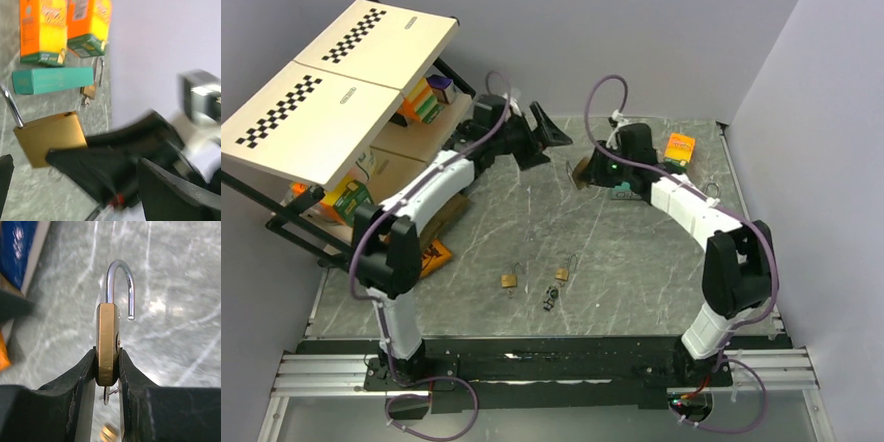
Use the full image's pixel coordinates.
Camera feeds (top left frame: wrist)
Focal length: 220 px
Operator: Check whether the width of the teal box located at 53,79 is under 9.6 cm. Answer yes or no.
Robot: Yes.
Operator: Which is the more distant of the teal box located at 53,79 and the padlock located at 50,137?
Robot: The teal box is farther.
